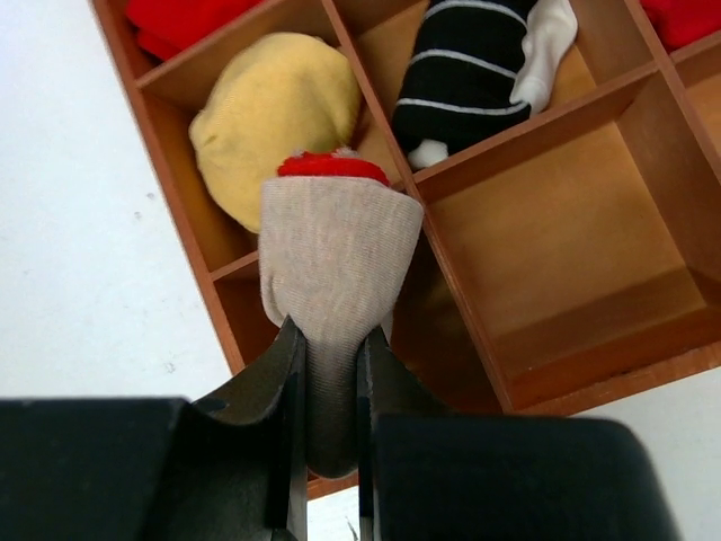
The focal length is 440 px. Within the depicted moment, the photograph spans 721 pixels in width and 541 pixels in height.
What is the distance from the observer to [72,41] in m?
0.242

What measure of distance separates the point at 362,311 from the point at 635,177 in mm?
129

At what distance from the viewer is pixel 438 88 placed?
0.495ft

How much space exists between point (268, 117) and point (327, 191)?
0.065 m

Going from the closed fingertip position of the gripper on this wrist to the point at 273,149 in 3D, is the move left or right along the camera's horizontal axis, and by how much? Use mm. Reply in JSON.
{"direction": "left", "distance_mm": 27}

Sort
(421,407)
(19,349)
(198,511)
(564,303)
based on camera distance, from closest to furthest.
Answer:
(198,511) < (421,407) < (564,303) < (19,349)

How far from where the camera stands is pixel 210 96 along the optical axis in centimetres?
19.4

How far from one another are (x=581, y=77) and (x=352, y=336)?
0.145 meters

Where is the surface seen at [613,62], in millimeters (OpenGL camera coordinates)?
(90, 75, -154)

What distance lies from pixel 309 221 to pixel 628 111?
0.421 ft

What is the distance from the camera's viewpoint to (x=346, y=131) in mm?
182

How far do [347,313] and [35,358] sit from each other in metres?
0.228

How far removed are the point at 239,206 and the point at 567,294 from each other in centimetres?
13.8

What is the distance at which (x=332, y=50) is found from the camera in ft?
0.534

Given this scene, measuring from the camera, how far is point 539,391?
0.152 meters

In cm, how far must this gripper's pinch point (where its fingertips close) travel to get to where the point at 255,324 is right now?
4.8

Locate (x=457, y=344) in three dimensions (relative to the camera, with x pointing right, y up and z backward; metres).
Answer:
(0.042, -0.030, -0.188)

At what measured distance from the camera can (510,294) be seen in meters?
0.184

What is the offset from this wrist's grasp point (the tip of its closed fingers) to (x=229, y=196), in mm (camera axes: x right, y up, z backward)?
(-47, 49, -31)

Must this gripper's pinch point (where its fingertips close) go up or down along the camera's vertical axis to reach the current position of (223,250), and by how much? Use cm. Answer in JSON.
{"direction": "up", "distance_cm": 2.7}

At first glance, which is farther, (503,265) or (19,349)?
(19,349)

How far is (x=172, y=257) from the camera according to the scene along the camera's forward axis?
0.227m

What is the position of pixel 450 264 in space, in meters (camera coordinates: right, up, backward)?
(0.030, 0.003, -0.146)

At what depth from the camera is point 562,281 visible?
0.587 ft

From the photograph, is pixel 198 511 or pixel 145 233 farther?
pixel 145 233

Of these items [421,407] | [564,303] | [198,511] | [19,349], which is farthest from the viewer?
[19,349]

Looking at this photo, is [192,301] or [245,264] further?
[192,301]
